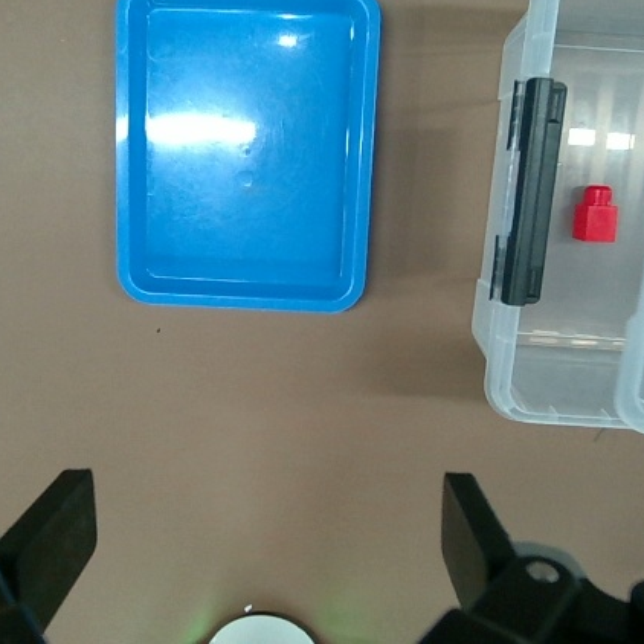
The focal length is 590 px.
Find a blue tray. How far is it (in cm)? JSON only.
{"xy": [247, 78], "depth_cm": 61.9}
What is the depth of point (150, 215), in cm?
64.7
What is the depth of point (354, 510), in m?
0.702
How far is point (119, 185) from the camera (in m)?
0.620
